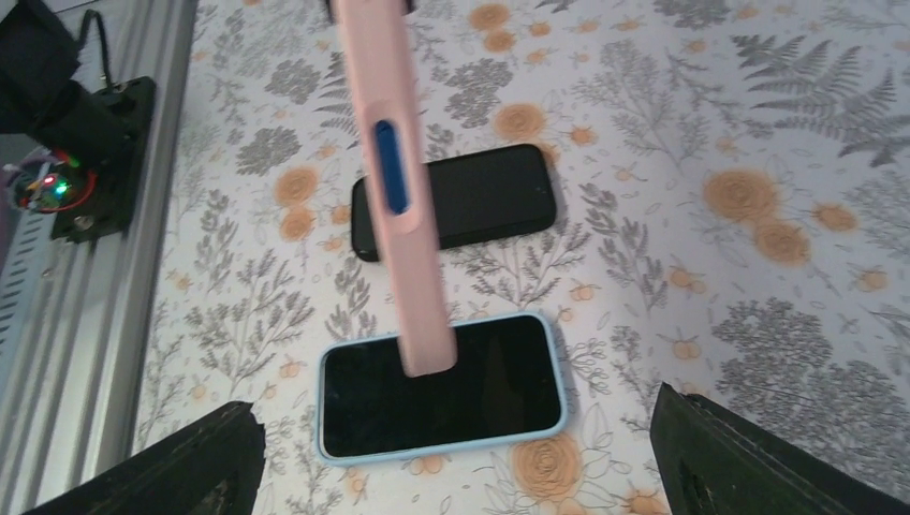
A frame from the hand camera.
Of the statements the pink-cased phone at (419, 326) is nearer or the blue-cased phone at (393, 415) is nearer, regarding closeness to the lens, which one is an error?

the blue-cased phone is nearer

If the blue-cased phone at (393, 415) were put where the pink-cased phone at (419, 326) is and the pink-cased phone at (419, 326) where the blue-cased phone at (393, 415) is, would the pink-cased phone at (419, 326) be moving away from the camera?

yes

